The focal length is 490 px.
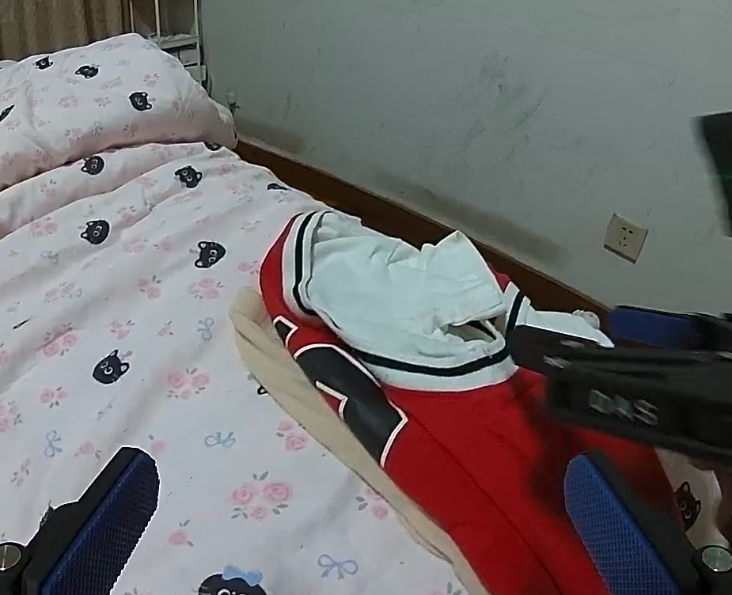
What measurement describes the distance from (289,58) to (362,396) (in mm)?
1481

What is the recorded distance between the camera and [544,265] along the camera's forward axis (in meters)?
1.15

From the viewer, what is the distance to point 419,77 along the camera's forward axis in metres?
1.16

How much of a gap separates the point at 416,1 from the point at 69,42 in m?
1.39

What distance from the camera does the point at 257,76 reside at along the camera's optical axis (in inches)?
62.92

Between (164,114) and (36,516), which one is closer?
(36,516)

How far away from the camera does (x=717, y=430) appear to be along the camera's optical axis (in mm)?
105

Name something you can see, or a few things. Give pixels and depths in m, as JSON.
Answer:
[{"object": "pink cat-print quilt", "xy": [36, 334], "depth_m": 0.308}, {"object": "beige garment", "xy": [291, 389], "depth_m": 0.279}, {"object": "red jacket", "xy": [456, 453], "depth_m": 0.219}]

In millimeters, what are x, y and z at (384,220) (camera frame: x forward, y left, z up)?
(1463, -55, 234)

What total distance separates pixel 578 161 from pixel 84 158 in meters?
0.94

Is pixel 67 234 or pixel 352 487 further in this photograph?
pixel 67 234

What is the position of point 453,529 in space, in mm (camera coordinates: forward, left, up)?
(209, -42, -109)

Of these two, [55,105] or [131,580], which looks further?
[55,105]

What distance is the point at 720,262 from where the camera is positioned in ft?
2.68

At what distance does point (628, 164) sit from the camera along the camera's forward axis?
2.912 feet

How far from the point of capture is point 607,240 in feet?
3.28

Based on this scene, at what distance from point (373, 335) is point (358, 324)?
0.02 m

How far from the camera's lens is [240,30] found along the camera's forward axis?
1.55m
